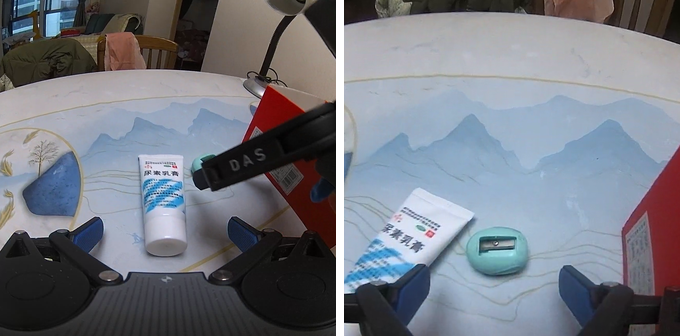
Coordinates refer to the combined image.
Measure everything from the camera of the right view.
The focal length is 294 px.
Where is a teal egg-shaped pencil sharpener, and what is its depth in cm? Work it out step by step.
Location: (497, 251)
Opposite edges: (465, 252), (528, 252)
Size in the image = 528 - 465 = 63 px
Physical size: about 4.0 cm
Distance = focal length * physical size / size in the image = 294 * 4.0 / 63 = 18.7 cm
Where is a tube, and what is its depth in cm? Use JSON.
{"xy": [420, 236], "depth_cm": 18.8}
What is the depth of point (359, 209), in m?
0.222
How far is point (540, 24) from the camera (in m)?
0.372
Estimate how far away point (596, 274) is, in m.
0.193
